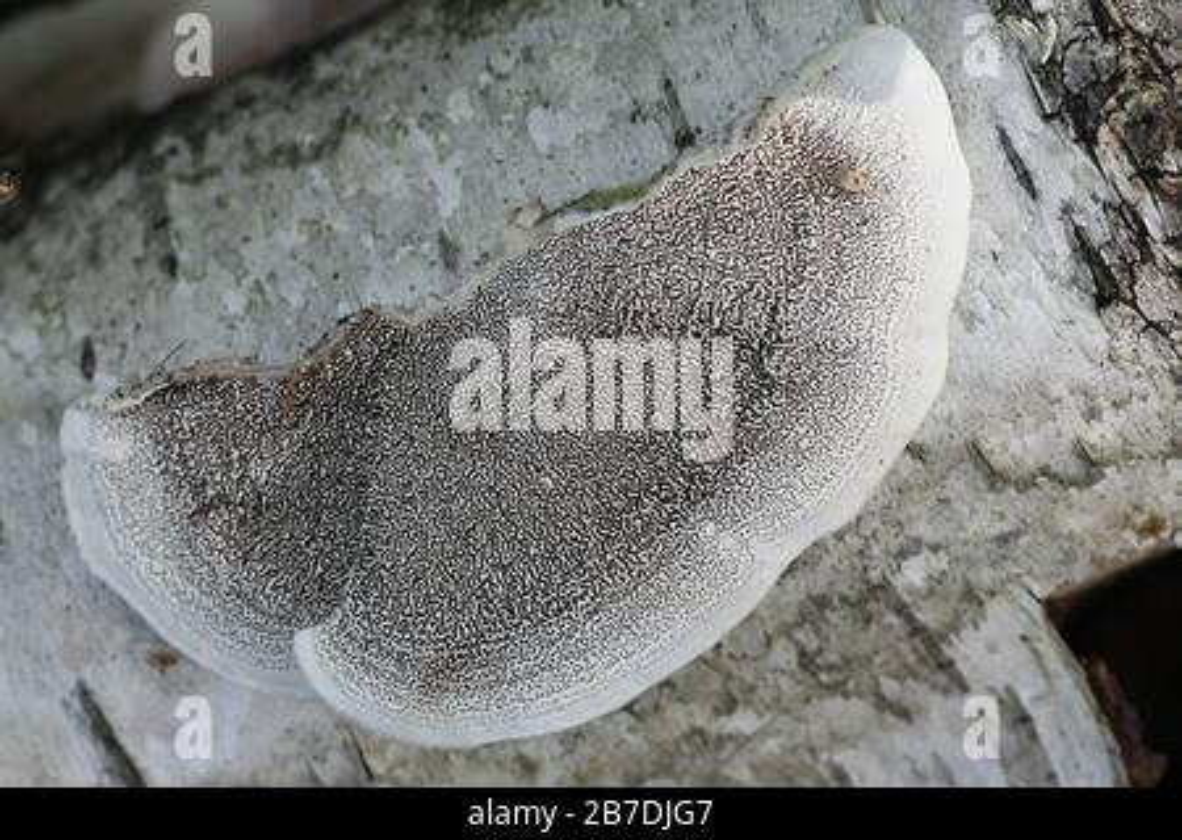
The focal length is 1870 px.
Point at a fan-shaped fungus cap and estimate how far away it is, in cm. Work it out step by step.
Location: (560, 507)
Edges: (166, 633), (962, 224)
Size in the image = sqrt((962 - 166)**2 + (633 - 224)**2) = 895 px
Real size ~ 7.7 cm
Distance = focal length * real size / size in the image = 1870 * 7.7 / 895 = 16.1 cm
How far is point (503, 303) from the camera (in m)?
0.161
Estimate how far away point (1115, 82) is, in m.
0.158
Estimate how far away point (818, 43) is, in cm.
16.0
